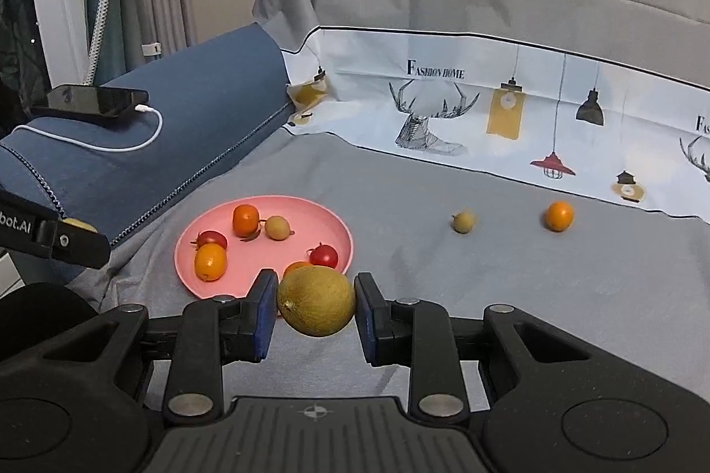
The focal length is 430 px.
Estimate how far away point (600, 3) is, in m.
0.591
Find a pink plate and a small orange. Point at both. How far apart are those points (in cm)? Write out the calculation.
Pink plate: at (313, 223), depth ≈ 51.7 cm
Small orange: at (559, 215), depth ≈ 48.7 cm
Gap across the image ≈ 31.8 cm
Depth gap = 51.7 − 48.7 = 3.0 cm
Total distance = √(gap across the image² + depth gap²) = √(31.8² + 3.0²) = 31.9 cm
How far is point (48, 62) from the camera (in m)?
1.030
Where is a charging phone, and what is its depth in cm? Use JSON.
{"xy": [101, 104], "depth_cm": 46.2}
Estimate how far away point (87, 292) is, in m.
0.401
